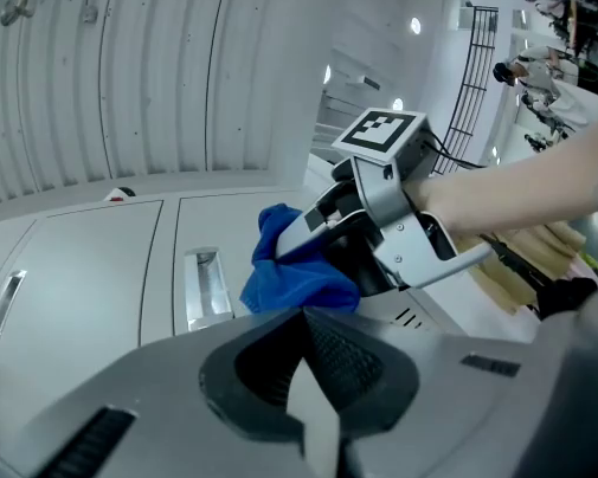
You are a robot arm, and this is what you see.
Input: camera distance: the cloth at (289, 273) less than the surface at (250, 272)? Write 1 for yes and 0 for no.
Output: 1
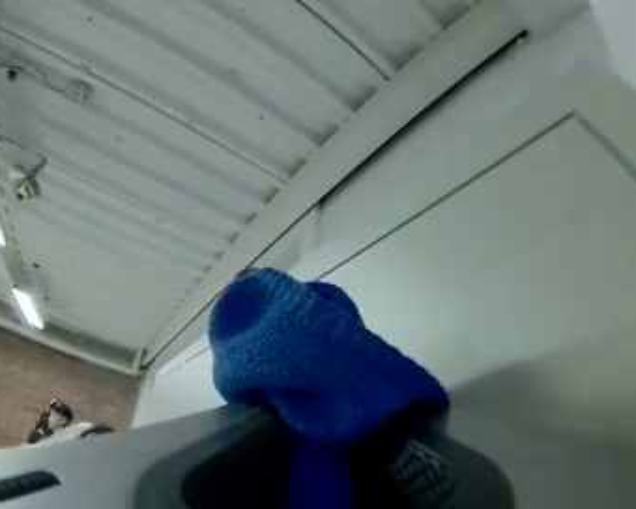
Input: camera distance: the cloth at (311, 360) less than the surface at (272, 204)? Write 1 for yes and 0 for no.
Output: 1
